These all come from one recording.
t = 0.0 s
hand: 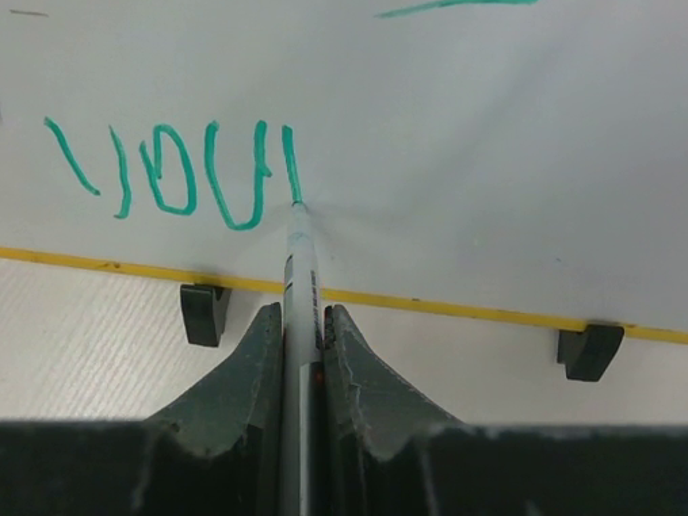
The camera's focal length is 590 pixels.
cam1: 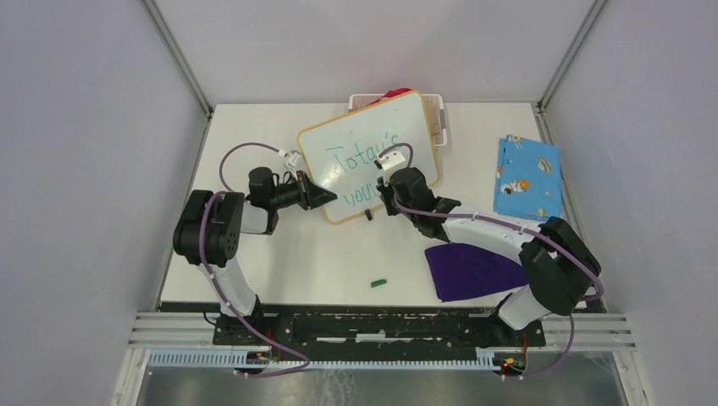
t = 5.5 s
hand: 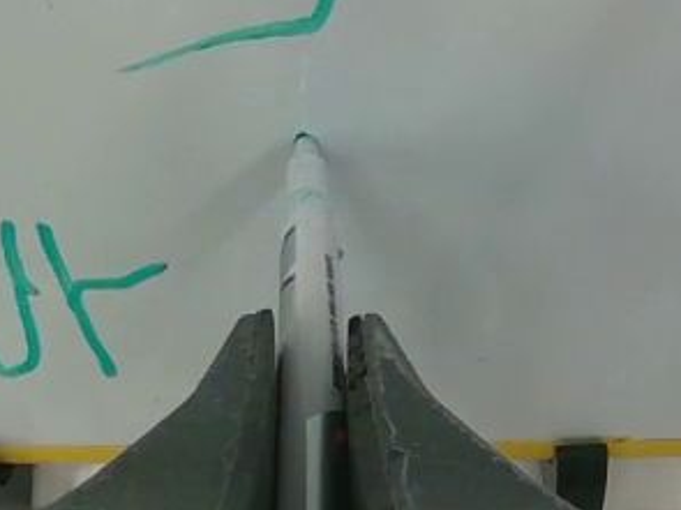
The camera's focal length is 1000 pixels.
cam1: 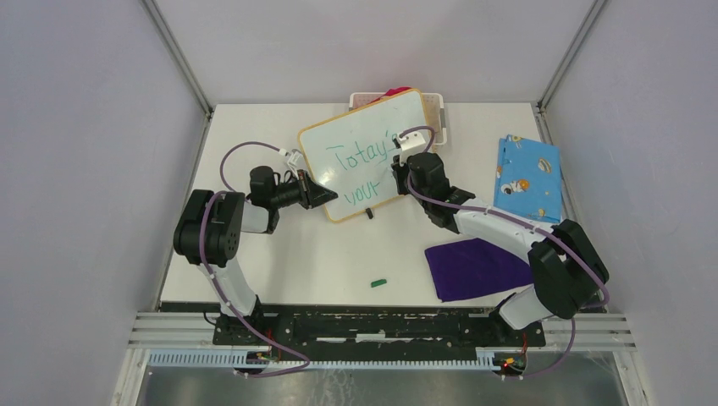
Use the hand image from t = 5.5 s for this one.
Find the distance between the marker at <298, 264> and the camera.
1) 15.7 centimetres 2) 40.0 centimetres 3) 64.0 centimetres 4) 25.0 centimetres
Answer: 1
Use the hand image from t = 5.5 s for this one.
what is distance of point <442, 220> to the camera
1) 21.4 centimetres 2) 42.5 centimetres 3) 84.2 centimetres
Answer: 1
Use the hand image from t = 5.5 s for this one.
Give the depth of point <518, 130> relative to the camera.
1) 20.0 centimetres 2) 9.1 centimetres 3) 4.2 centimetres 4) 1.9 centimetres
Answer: 1
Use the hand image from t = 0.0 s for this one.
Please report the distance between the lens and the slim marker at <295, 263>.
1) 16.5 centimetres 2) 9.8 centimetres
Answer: 1
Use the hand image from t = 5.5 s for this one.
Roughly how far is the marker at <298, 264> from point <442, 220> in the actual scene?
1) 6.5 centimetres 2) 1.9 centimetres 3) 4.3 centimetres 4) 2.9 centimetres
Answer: 1
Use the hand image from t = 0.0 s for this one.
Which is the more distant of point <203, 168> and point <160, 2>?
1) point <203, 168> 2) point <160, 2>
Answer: 1
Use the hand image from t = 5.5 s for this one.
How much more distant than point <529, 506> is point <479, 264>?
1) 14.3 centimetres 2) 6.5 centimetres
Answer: 1
